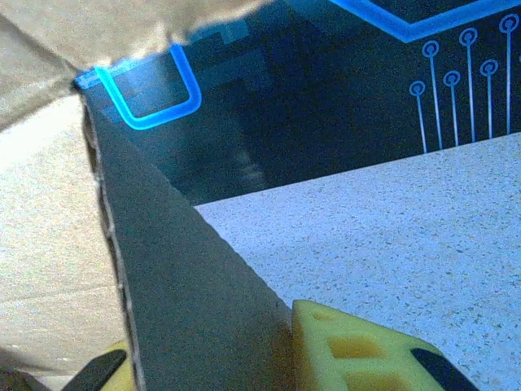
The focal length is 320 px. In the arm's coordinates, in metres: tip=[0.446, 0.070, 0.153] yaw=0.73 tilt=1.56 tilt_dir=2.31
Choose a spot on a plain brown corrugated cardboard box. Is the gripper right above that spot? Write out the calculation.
Plain brown corrugated cardboard box: at (226, 342)
Going straight down, the gripper lands: below the image
Offset right in the image ≈ 0.000 m
Offset up in the image ≈ -0.025 m (measured parallel to the ground, though from here the point appears above the landing spot)
Image right, in the arm's axes = (cos(yaw), sin(yaw)) = (cos(0.73), sin(0.73)) = (0.745, 0.667)
Image up, in the arm's axes = (-sin(yaw), cos(yaw)) = (-0.667, 0.745)
Move = offset right * image right + offset up * image up = 0.000 * (0.745, 0.667) + (-0.025) * (-0.667, 0.745) = (0.017, -0.019) m
Target = tip + move = (0.446, 0.070) + (0.017, -0.019) = (0.463, 0.051) m
Length of the move = sqrt(0.017^2 + (-0.019)^2) = 0.025 m
Lined up (within 0.02 m)? 0.025 >= 0.02, so no
